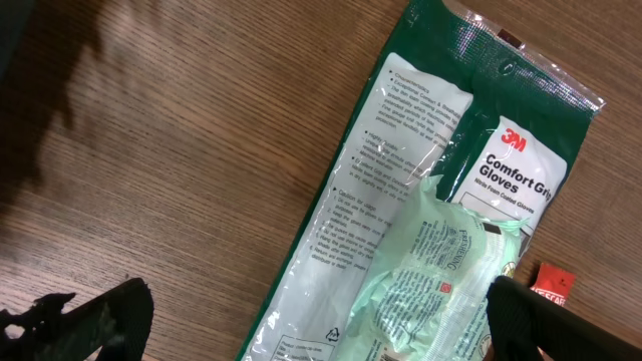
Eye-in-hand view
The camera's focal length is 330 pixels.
For reaching the red packet at pixel [554, 284], does the green pack at pixel [473, 114] go up or down in the picture?
Answer:
down
Right or left: which way would the green pack at pixel [473, 114] need to move to be horizontally centred in the frame?
Answer:
left
gripper right or left of the red packet at pixel [554, 284]?
Answer:
left
If we drive the gripper forward 200 mm, do the fingertips stop short of the point where they'd be even with the red packet at pixel [554, 284]? True or false?
Answer:
false
